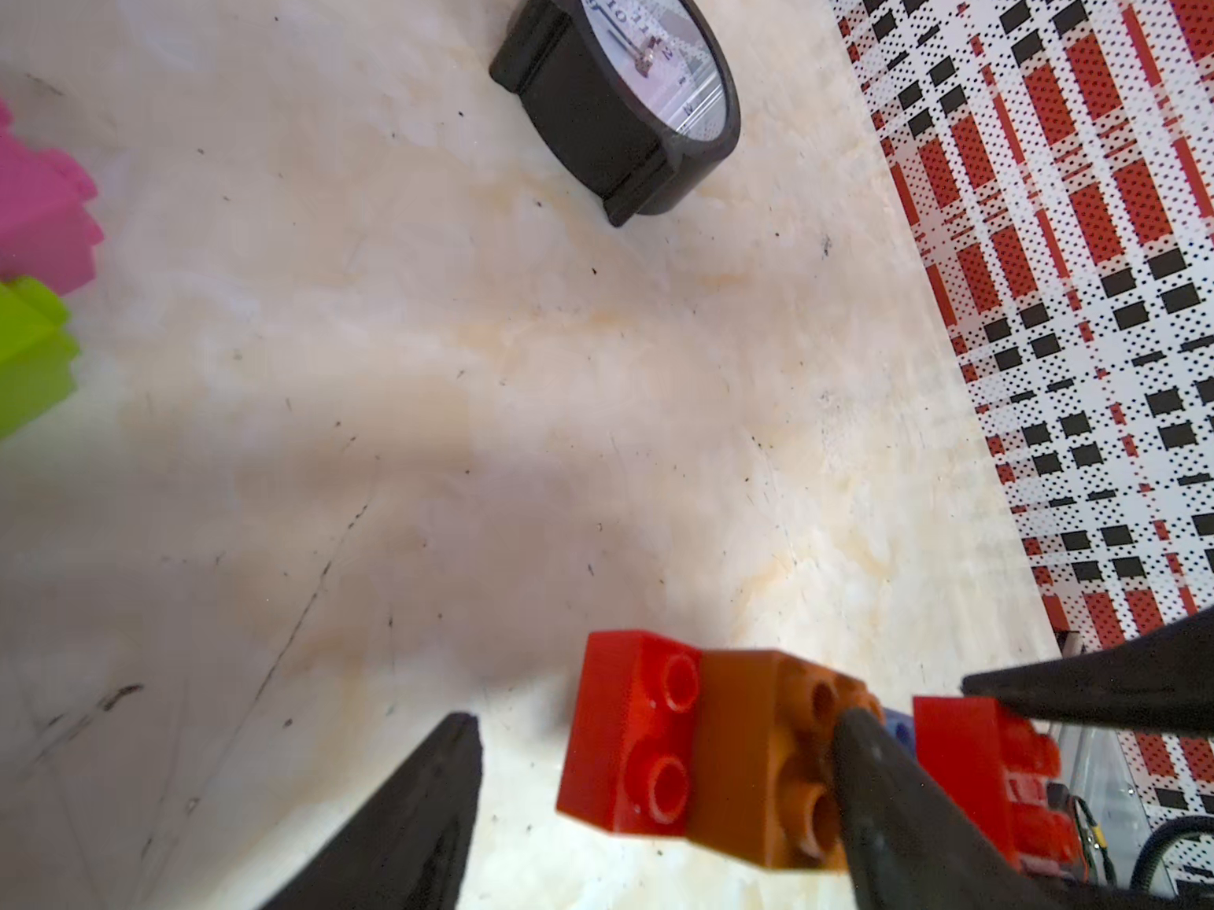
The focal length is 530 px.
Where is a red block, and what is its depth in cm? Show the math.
Position in the image: (626, 771)
Opposite edges: (572, 724), (692, 739)
Size in pixels = sqrt((692 - 572)**2 + (739 - 724)**2) = 121 px
Real size ~ 2.3 cm
Distance = focal length * real size / size in pixels = 530 * 2.3 / 121 = 10.1 cm
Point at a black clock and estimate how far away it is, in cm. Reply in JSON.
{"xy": [610, 64], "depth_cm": 20.2}
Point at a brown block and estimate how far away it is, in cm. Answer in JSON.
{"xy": [763, 814], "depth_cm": 8.8}
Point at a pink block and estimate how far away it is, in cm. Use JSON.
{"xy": [34, 182], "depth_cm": 9.5}
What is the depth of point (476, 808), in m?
0.10
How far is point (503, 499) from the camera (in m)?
0.17
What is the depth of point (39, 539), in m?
0.10
